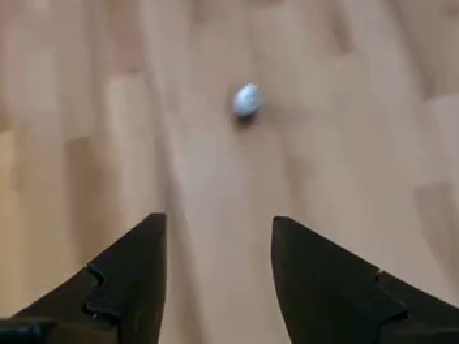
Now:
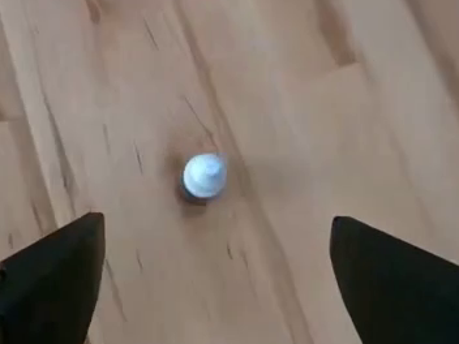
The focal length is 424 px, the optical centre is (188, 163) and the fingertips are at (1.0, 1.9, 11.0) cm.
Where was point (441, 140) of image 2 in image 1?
[406, 102]
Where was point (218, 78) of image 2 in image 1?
[263, 59]
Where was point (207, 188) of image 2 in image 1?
[248, 107]
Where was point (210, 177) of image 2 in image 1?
[249, 97]
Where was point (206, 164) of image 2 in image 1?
[248, 90]
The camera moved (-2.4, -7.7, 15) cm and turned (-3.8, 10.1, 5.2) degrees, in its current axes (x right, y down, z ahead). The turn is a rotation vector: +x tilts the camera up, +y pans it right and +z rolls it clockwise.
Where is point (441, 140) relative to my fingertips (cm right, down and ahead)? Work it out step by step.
In image 1: (406, 102)
Lens distortion: small
With the camera's turn undone = (406, 102) rotated by (3.8, -10.1, -5.2) degrees = (314, 63)
Shift in x = 314 - 441 = -127 px
Pixels from centre = 314 - 188 = 126 px
Depth = (focal length × move right - pixels from centre × move ahead) / shift = (424 × (-2.4) - 126 × 15) / (-127) = (-1017.6 - 1890) / (-127) = -2907.6 / (-127) = 22.9 cm
Right of the camera = (x - centre x) × depth / focal length = (441 - 188) × 22.9 / 424 = 13.7 cm
Down from the camera = (y - centre y) × depth / focal length = (140 - 163) × 22.9 / 424 = -1.2 cm
From the fingertips = (right, down, depth) - fingertips = (13.7, -1.2, 22.9) - (1.0, 1.9, 11.0) = (12.7, -3.1, 11.9) cm
Between the fingers? no
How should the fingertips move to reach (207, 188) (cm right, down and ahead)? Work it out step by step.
In image 1: (248, 107)
Lens distortion: small
With the camera's turn undone = (248, 107) rotated by (3.8, -10.1, -5.2) degrees = (167, 77)
Shift in y = 77 - 188 = -111 px
Pixels from centre = 77 - 163 = -86 px
Depth = (focal length × move down - pixels from centre × move ahead) / shift = (424 × (-7.7) - (-86) × 15) / (-111) = (-3264.8 - (-1290)) / (-111) = -1974.8 / (-111) = 17.8 cm
Right of the camera = (x - centre x) × depth / focal length = (207 - 188) × 17.8 / 424 = 0.8 cm
Down from the camera = (y - centre y) × depth / focal length = (188 - 163) × 17.8 / 424 = 1.0 cm
From the fingertips = (right, down, depth) - fingertips = (0.8, 1.0, 17.8) - (1.0, 1.9, 11.0) = (-0.2, -0.9, 6.8) cm
Between the fingers? no
